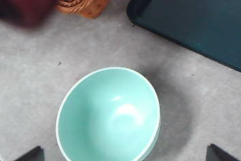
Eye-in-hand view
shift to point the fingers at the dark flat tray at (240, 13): 14.3 centimeters right / 1.1 centimeters up
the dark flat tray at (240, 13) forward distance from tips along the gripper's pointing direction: 28.6 centimeters
